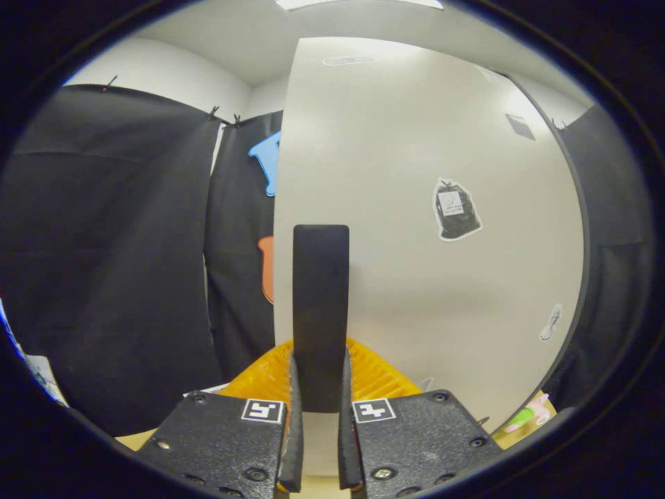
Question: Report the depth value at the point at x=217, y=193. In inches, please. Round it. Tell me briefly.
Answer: I'd say 32 inches.

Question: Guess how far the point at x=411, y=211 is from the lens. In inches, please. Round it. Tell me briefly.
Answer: About 6 inches from the camera.

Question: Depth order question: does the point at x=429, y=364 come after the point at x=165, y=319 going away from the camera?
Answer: No

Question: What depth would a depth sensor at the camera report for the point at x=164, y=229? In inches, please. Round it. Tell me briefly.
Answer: I'd estimate 25 inches.

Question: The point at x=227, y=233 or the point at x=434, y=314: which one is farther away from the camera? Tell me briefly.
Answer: Looks like the point at x=227, y=233.

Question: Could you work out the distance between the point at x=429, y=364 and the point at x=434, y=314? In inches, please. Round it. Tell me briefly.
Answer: Just about 2 inches.

